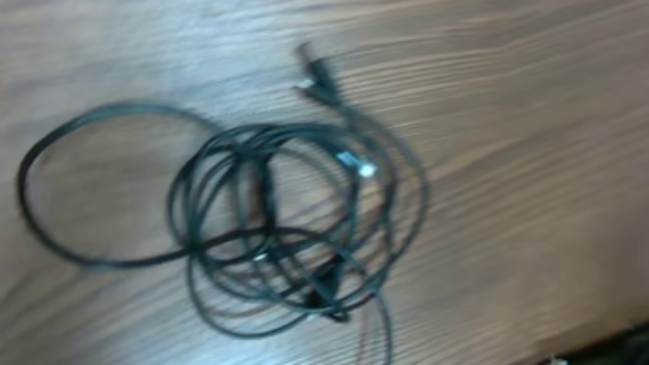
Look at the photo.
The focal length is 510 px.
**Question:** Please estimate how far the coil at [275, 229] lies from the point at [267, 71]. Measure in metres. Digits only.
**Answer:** 0.109

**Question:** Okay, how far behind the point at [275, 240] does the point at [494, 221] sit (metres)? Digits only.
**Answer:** 0.055

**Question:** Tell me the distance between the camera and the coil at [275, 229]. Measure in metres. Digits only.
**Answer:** 0.361

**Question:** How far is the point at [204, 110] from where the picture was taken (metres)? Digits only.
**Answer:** 0.340

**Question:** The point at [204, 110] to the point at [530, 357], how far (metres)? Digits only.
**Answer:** 0.348

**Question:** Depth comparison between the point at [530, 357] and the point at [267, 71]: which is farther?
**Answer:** point at [530, 357]

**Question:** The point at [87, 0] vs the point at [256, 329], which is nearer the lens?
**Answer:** point at [87, 0]

